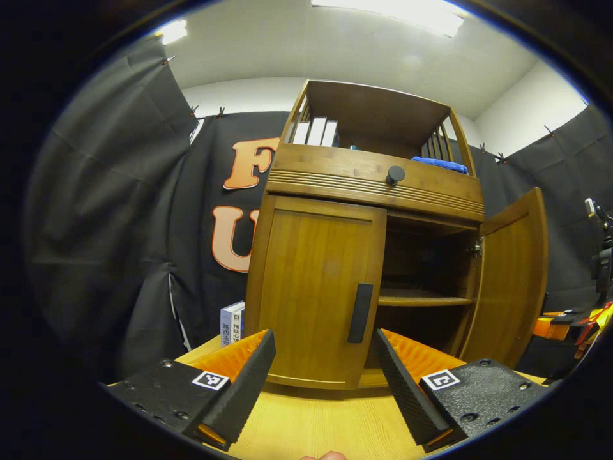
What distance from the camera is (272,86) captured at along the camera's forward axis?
1.258 m

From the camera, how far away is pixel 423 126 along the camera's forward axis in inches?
27.21

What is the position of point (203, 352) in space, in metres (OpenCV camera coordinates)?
(-0.388, 0.494, 0.541)

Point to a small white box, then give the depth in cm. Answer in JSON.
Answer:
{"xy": [232, 324], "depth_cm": 51.3}

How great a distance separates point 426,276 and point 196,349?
920mm

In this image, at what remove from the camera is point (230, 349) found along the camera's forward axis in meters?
0.106

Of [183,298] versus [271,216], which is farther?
[183,298]

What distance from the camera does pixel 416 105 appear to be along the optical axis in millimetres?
588

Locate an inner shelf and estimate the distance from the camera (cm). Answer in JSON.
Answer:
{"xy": [424, 301], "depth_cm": 38.9}

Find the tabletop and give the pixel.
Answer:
(316, 428)

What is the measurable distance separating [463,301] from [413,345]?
1.386 feet

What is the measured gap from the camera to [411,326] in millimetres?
670

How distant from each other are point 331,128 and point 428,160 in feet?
1.047

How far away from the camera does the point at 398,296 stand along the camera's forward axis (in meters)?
0.467

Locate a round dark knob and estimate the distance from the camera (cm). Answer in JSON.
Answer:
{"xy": [396, 175], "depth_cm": 39.2}

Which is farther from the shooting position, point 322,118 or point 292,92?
point 292,92

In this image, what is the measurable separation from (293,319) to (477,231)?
1.656 ft

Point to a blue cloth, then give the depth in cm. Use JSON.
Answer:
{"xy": [443, 163], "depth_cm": 44.8}

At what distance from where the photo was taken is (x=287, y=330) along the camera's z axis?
0.383 meters

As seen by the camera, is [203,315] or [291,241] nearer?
[291,241]

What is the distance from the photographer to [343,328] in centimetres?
37.5

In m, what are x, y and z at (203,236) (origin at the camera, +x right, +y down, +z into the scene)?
(-0.514, 0.035, 0.925)
